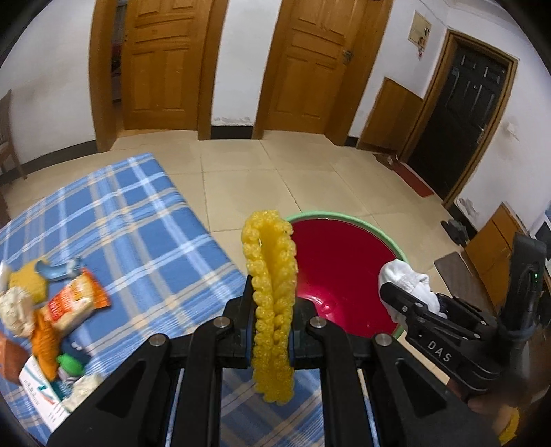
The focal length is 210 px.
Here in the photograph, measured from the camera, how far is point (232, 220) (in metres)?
1.019

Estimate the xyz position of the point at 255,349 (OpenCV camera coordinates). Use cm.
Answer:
(-0.7, 4.8, 7.4)

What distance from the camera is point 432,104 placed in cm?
163.8

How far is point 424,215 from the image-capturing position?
4.895 feet

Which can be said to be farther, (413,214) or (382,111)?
(382,111)

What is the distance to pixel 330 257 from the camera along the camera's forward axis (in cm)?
41.2

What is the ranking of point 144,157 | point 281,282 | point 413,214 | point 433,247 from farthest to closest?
point 413,214 > point 433,247 > point 144,157 > point 281,282

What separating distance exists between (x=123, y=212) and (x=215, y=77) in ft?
4.680

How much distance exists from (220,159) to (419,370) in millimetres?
1482

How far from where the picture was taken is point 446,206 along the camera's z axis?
1720 millimetres

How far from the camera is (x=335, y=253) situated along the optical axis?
1.315 feet

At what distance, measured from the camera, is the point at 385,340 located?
6.1 centimetres

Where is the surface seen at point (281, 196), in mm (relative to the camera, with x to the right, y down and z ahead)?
(51, -182, 1223)

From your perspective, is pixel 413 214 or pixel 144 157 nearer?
pixel 144 157

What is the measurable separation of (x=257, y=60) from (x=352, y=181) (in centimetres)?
117.1

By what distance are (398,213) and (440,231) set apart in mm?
513

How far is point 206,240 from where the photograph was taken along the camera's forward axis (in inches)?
9.05
